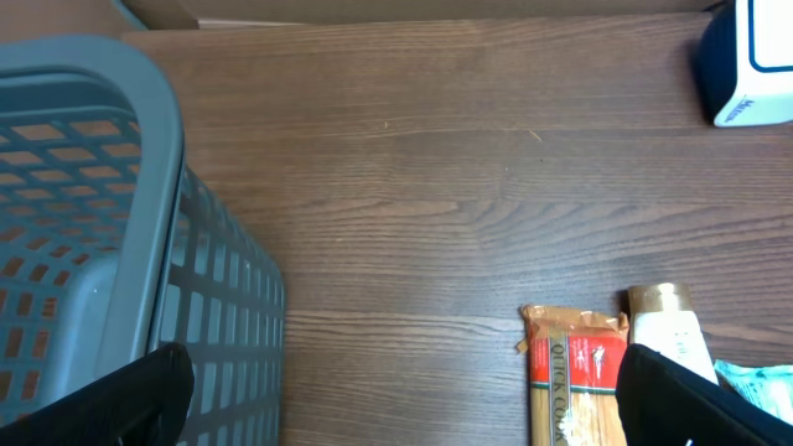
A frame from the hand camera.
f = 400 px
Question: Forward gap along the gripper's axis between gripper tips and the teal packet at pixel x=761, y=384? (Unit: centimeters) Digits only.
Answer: 17.0

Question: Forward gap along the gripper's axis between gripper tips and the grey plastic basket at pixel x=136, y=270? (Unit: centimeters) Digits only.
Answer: 5.4

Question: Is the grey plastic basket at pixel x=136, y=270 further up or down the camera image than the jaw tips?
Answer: up

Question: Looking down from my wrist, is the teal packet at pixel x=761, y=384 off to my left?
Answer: no

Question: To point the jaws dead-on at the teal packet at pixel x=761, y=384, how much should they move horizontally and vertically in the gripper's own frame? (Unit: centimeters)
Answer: 30.4 right and 19.4 down

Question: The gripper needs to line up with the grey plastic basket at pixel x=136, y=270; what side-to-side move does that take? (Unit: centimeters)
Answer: 9.5 left

